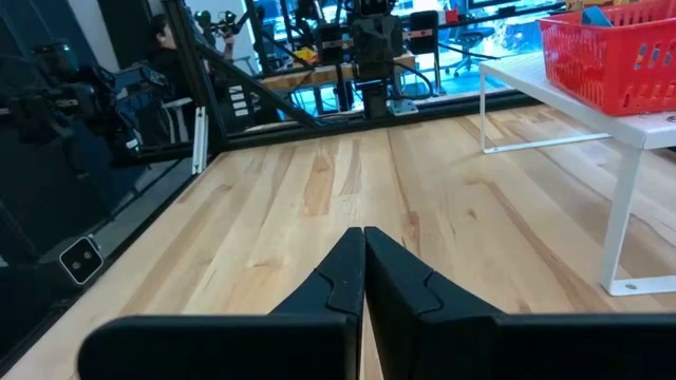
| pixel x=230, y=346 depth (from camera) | 3.4 cm |
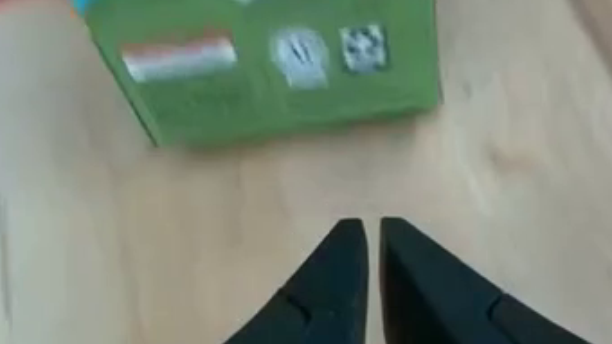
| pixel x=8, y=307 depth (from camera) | 15.6 cm |
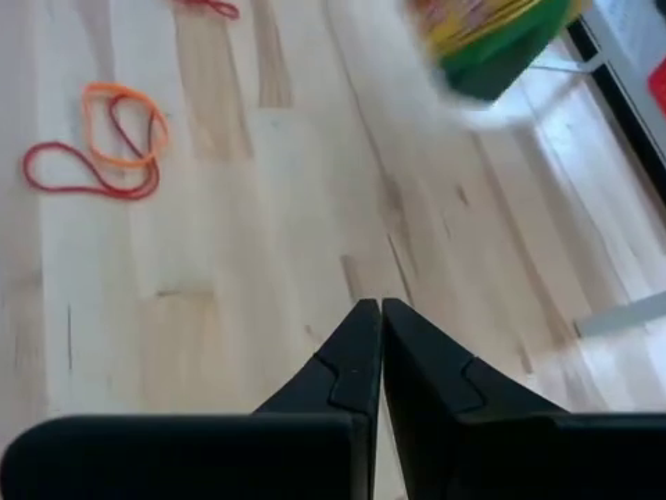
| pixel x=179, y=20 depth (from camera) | 35.6 cm |
